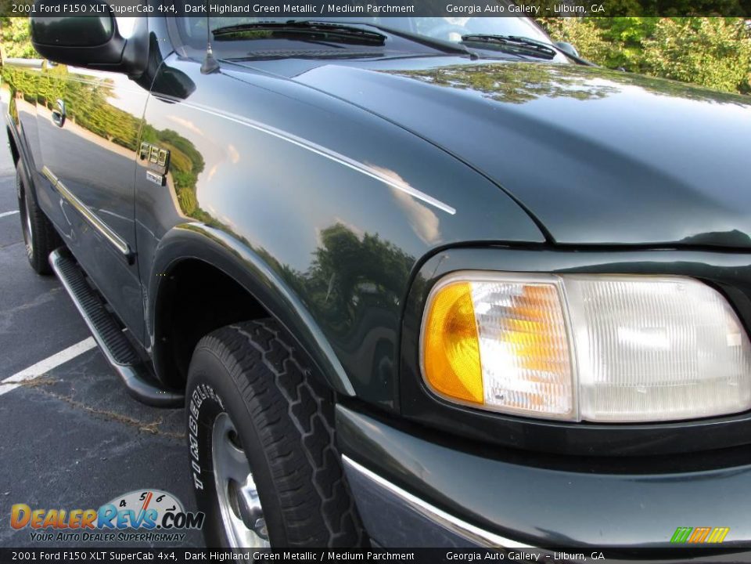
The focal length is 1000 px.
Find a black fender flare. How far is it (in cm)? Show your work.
Pixel: (251, 282)
Opposite edges: (159, 244), (353, 388)
Size in pixels = sqrt((353 - 159)**2 + (388 - 244)**2) = 242 px
Real size ~ 46.9 cm
Distance from the camera = focal length * real size / size in pixels = 1000 * 46.9 / 242 = 193.8 cm
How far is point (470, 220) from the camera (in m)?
1.663
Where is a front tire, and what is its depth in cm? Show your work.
Pixel: (264, 443)
Opposite edges: (227, 327), (297, 545)
Size in pixels = sqrt((297 - 227)**2 + (545 - 327)**2) = 229 px
Real size ~ 45.1 cm
Distance from the camera = focal length * real size / size in pixels = 1000 * 45.1 / 229 = 196.9 cm
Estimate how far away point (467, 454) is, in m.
1.662
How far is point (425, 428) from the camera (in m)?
1.712
